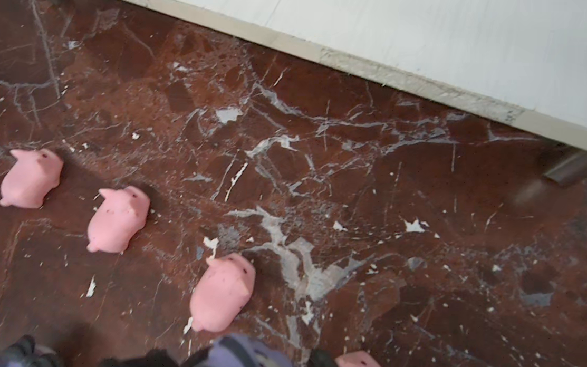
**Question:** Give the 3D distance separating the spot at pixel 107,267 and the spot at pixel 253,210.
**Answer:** 110 mm

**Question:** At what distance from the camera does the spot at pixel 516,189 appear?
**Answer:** 275 mm

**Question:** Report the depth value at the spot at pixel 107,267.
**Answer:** 237 mm

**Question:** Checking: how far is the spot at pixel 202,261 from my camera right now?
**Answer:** 243 mm

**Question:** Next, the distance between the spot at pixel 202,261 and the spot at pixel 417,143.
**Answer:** 178 mm

